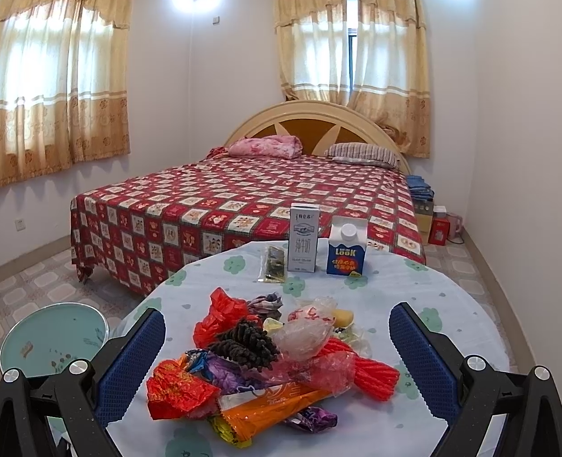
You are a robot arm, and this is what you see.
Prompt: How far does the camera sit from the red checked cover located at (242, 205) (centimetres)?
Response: 95.0 cm

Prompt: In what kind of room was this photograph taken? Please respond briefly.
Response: A bedroom

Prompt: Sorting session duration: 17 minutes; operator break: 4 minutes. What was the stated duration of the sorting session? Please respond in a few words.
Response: 17 minutes

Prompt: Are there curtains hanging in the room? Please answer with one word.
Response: Yes

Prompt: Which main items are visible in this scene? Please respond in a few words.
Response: Bed, pillows, curtains, table, cartons, crumpled wrappers, round basin

